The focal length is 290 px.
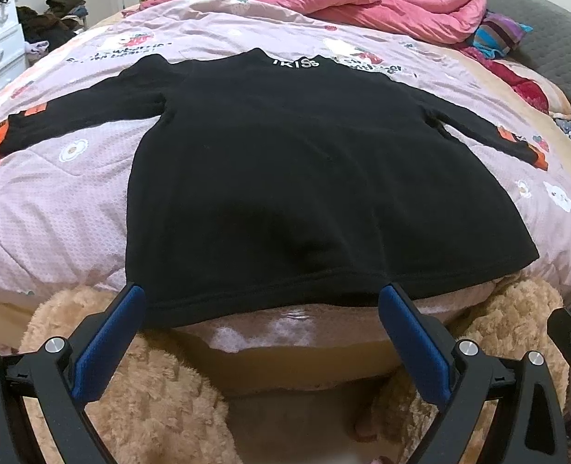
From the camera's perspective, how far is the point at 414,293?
0.222 meters

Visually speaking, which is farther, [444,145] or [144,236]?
[444,145]

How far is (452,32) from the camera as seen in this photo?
984mm

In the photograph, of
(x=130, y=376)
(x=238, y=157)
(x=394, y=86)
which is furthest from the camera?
(x=394, y=86)

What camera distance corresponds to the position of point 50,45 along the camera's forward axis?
953 millimetres

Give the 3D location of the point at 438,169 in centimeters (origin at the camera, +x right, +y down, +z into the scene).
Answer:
(18.1, -6.9, 29.5)

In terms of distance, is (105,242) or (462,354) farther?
(105,242)

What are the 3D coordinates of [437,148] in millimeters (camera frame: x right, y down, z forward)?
(200, -103, 322)

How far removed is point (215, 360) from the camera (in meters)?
0.235

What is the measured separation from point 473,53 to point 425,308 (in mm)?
1505

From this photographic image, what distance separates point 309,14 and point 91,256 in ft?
3.609

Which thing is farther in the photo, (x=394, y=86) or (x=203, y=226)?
(x=394, y=86)

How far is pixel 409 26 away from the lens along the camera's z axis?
0.924 m

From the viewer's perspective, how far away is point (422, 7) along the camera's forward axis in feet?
3.286

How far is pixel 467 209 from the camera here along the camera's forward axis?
26.3 centimetres

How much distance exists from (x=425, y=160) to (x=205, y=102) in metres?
0.278

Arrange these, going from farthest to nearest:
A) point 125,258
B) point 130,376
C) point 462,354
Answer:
point 125,258, point 130,376, point 462,354

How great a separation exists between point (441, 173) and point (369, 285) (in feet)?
0.593

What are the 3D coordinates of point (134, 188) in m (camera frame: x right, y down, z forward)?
(-0.130, -0.036, 0.219)

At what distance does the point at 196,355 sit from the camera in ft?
0.735

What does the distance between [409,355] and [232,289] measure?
0.451ft

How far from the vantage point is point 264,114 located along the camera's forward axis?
0.321 metres

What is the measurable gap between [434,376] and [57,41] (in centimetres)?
202.4
